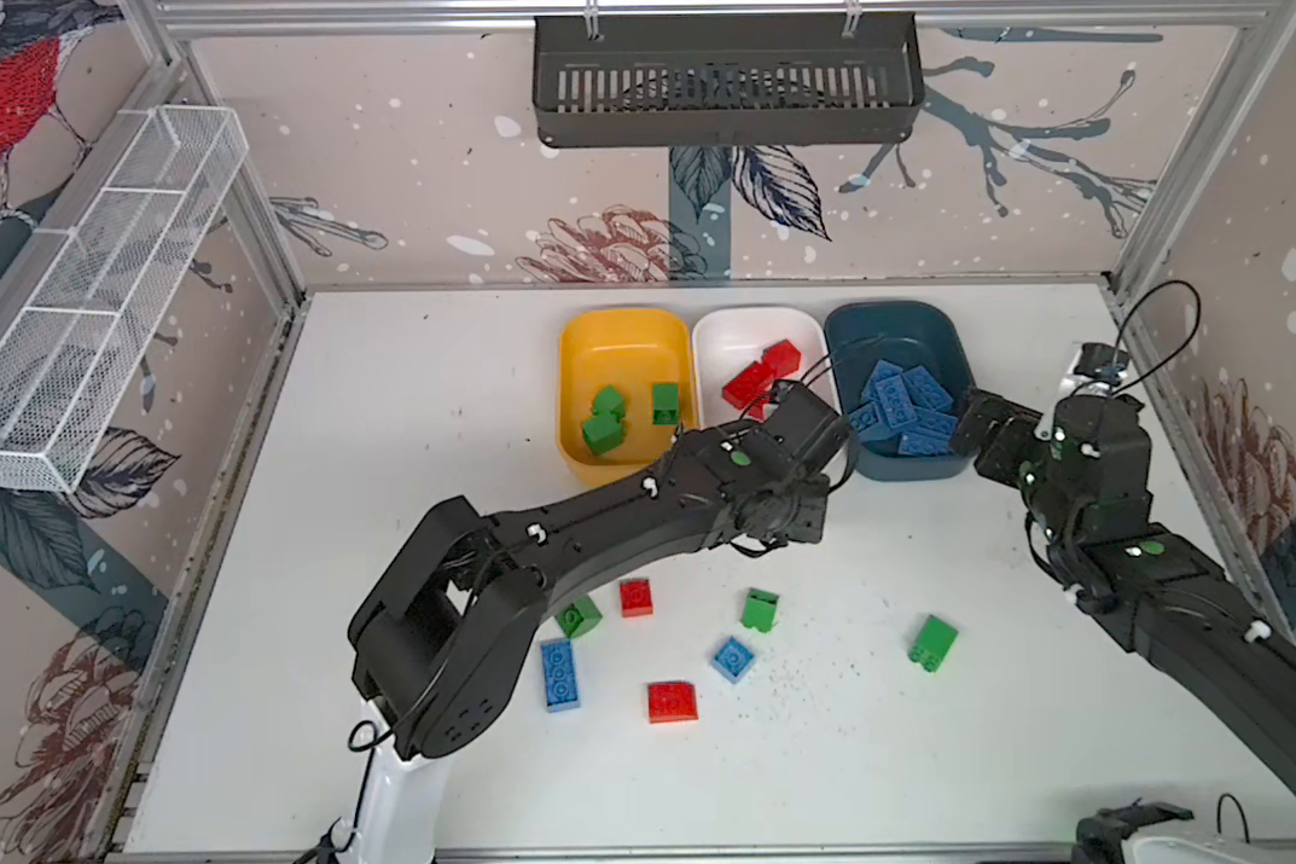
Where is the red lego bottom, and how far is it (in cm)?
(670, 700), 84.9 cm
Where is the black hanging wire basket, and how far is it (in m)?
(843, 90), 1.078 m
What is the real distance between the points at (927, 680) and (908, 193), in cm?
62.2
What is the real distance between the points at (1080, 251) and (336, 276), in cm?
105.9
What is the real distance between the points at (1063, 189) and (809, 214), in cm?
33.4
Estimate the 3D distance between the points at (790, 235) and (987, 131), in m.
0.284
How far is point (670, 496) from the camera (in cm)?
60.0
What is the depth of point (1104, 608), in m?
0.609
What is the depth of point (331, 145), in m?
1.107
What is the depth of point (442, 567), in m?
0.507
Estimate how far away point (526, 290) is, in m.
1.274
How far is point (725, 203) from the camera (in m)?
1.190
